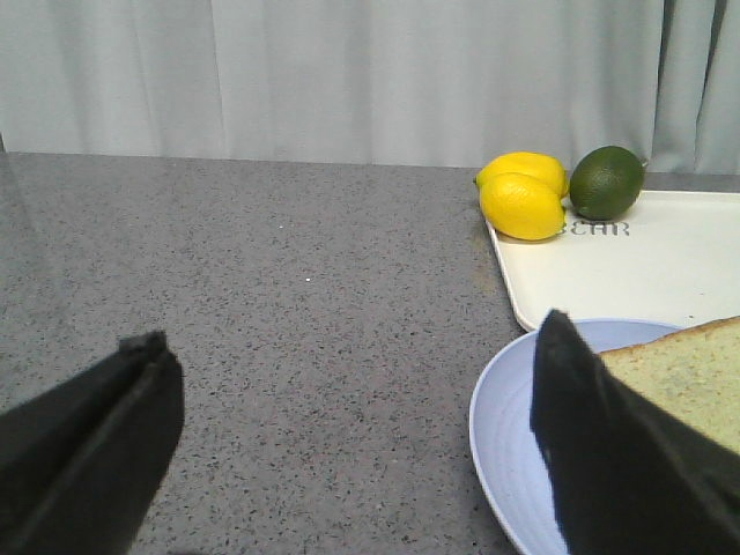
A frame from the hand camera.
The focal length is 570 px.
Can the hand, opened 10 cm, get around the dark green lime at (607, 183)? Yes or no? Yes
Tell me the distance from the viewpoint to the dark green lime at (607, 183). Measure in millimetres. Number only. 552
